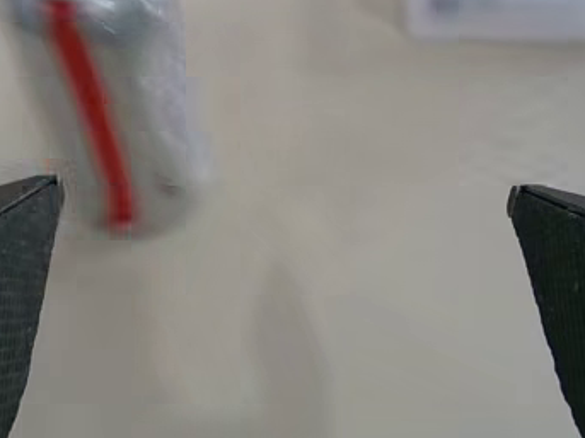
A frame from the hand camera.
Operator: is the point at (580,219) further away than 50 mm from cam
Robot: Yes
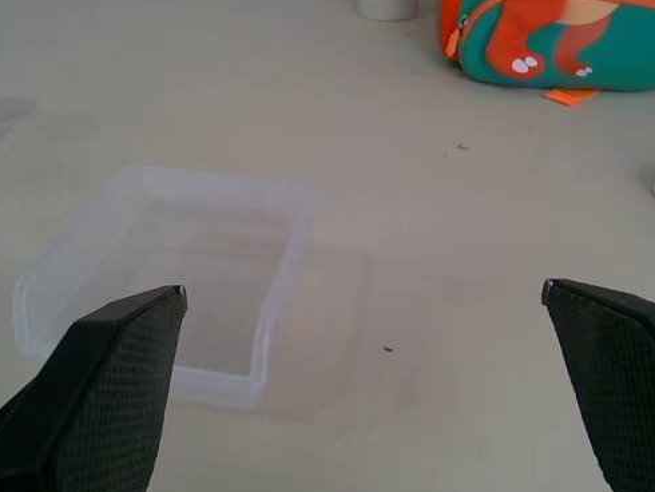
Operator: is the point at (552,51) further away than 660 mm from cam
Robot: No
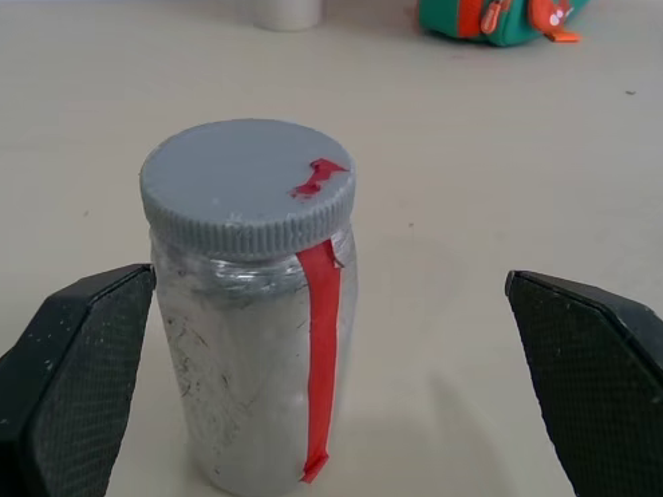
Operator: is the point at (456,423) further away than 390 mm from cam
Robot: No
